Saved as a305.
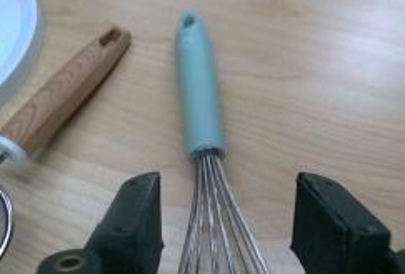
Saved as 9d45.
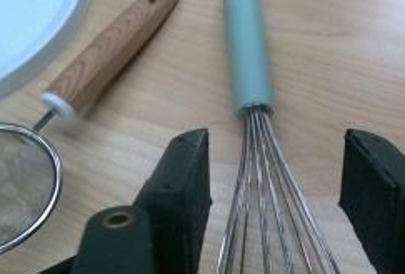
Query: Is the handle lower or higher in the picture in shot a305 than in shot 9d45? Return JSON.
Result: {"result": "lower"}
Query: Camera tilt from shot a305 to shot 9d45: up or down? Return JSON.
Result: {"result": "down"}
